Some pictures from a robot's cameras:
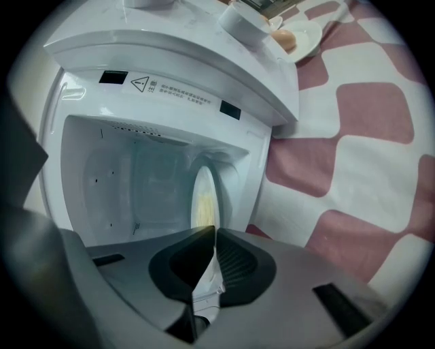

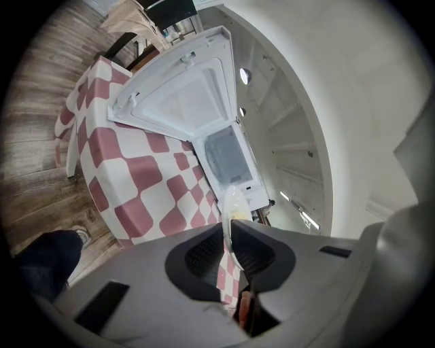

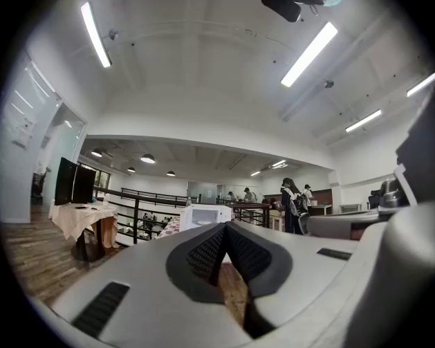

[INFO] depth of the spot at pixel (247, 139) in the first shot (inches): 4
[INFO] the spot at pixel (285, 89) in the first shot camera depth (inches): 3
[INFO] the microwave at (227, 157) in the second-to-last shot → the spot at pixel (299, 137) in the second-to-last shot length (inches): 119
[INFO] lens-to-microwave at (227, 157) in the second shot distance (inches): 28
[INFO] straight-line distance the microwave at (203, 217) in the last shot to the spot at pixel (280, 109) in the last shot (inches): 121
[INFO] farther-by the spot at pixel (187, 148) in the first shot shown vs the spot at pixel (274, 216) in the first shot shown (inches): 8
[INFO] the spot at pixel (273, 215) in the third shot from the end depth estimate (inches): 5
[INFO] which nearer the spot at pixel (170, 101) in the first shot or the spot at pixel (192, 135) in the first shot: spot at pixel (170, 101) in the first shot
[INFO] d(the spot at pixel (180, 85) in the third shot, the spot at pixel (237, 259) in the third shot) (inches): 113
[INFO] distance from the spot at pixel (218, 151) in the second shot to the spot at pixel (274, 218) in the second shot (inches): 203
